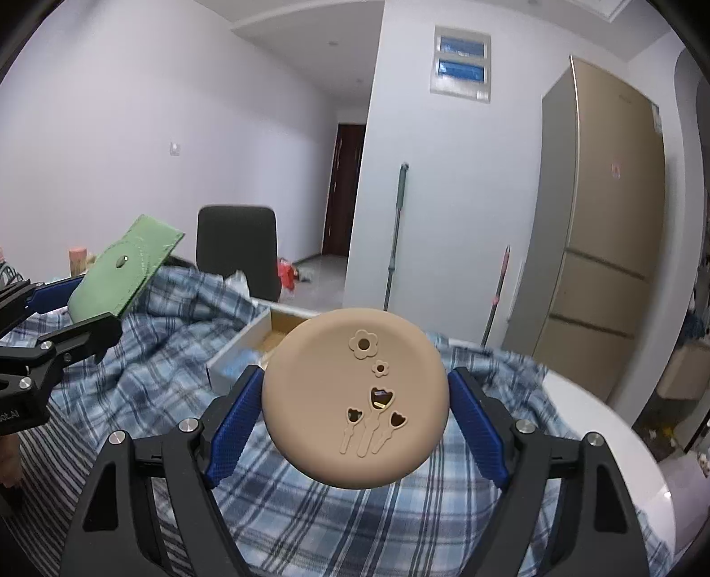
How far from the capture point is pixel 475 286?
1.36 metres

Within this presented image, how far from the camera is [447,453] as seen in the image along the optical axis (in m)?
0.25

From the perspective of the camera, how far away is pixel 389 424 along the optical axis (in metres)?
0.10

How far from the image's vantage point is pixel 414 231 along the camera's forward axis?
139.1 centimetres

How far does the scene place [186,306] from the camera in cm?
38.7

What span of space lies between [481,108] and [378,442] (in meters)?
1.57

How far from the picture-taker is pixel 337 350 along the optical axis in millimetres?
115

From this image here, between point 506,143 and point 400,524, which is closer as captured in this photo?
point 400,524

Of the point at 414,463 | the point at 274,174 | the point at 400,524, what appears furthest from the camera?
the point at 274,174

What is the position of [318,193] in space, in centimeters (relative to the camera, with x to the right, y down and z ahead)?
(-53.2, -140.8, 389.3)

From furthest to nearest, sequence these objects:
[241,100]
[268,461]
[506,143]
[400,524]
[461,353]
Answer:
[241,100] → [506,143] → [461,353] → [268,461] → [400,524]

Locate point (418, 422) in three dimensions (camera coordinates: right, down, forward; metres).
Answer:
(0.025, 0.052, 0.097)

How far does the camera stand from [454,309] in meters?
1.42

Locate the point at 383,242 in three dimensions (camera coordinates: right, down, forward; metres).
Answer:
(0.149, -0.246, 1.450)

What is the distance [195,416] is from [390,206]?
4.379ft

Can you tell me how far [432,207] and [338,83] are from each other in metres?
2.66

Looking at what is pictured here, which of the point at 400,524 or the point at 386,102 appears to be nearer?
the point at 400,524

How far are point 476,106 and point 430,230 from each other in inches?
29.31

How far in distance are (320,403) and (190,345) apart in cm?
35.9

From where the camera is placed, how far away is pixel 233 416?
7.9 centimetres

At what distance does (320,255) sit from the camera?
440.6cm

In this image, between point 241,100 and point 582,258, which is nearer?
point 582,258

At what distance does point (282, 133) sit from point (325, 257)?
216.2 centimetres
